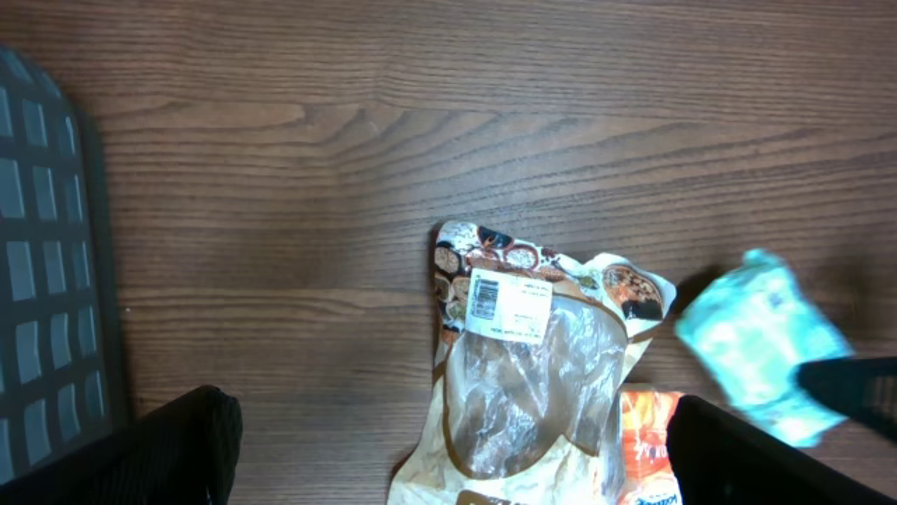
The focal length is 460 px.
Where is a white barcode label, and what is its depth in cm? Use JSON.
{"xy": [509, 299], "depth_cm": 27.0}
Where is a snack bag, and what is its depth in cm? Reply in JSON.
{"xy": [547, 314], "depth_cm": 27.1}
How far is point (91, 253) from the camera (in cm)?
26.0
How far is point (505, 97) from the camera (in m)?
0.312
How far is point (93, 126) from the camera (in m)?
0.285
